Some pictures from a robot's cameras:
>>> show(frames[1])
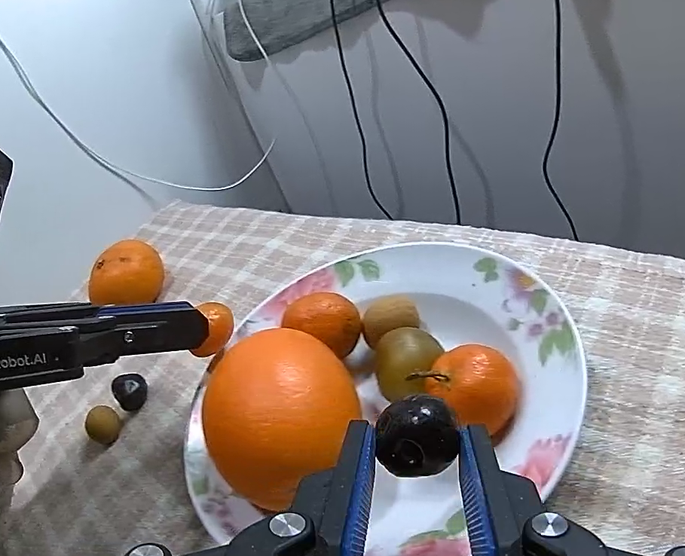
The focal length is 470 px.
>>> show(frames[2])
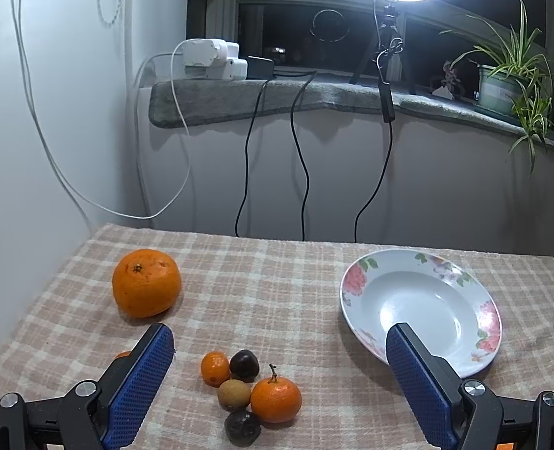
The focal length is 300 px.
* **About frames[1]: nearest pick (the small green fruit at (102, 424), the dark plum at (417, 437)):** the dark plum
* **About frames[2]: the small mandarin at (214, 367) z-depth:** 0.216 m
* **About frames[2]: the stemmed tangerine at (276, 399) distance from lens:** 0.183 m
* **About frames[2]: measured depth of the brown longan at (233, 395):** 0.194 m
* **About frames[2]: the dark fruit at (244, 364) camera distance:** 0.221 m
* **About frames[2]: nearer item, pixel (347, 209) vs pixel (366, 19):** pixel (347, 209)
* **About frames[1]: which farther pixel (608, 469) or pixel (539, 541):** pixel (608, 469)
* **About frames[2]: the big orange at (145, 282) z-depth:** 0.257 m
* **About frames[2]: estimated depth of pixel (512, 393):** 0.190 m
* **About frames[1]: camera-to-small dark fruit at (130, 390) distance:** 0.275 m
